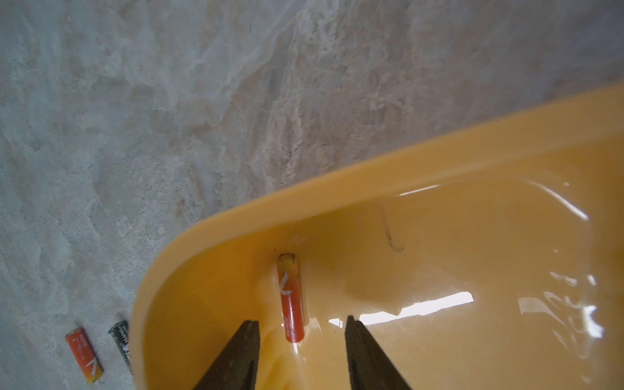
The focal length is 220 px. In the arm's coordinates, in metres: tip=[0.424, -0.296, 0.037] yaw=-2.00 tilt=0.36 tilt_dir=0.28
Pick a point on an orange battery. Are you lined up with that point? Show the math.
Orange battery: at (287, 262)
Going straight down, the gripper lands at: (313, 300)
Gap right in the image ~ -0.013 m
Gap up in the image ~ 0.021 m
Image right, in the arm's axes = (cos(yaw), sin(yaw)) = (cos(-2.00), sin(-2.00)) = (-0.416, -0.909)
Image up, in the arm's axes = (-sin(yaw), cos(yaw)) = (0.909, -0.416)
Move = gap right * image right + gap up * image up = -0.013 * (-0.416, -0.909) + 0.021 * (0.909, -0.416) = (0.024, 0.003) m
Target = tip + move = (0.424, -0.296) + (0.024, 0.003) = (0.448, -0.293) m
Distance to move = sqrt(0.024**2 + 0.003**2) = 0.024 m
Lined up (within 0.02 m)? 0.024 >= 0.02, so no
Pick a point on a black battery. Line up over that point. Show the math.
Black battery: at (118, 331)
Going straight down, the gripper lands at: (313, 300)
Gap right in the image ~ -0.147 m
Gap up in the image ~ -0.049 m
Image right, in the arm's axes = (cos(yaw), sin(yaw)) = (cos(-2.00), sin(-2.00)) = (-0.416, -0.909)
Image up, in the arm's axes = (-sin(yaw), cos(yaw)) = (0.909, -0.416)
Move = gap right * image right + gap up * image up = -0.147 * (-0.416, -0.909) + (-0.049) * (0.909, -0.416) = (0.017, 0.154) m
Target = tip + move = (0.424, -0.296) + (0.017, 0.154) = (0.441, -0.142) m
Distance to move = sqrt(0.017**2 + 0.154**2) = 0.155 m
Lined up before the move (within 0.02 m)? 0.155 >= 0.02, so no
